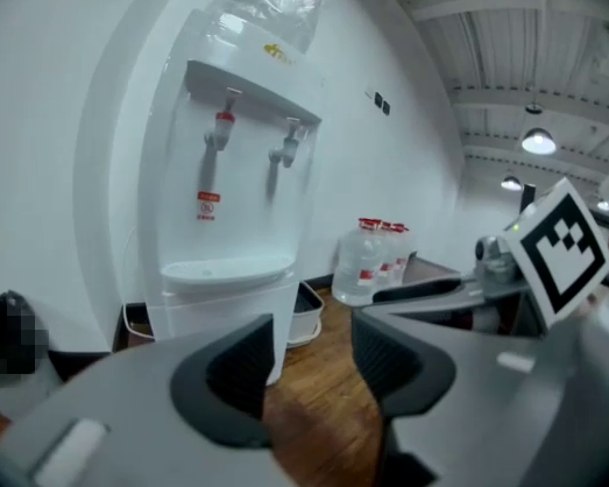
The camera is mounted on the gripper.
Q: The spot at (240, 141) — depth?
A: Roughly 0.231 meters
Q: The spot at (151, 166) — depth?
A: Roughly 0.151 meters
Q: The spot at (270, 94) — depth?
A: Roughly 0.205 meters
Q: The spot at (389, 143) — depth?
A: Roughly 1.151 meters
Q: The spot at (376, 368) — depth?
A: Roughly 0.085 meters
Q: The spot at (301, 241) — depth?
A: Roughly 0.349 meters
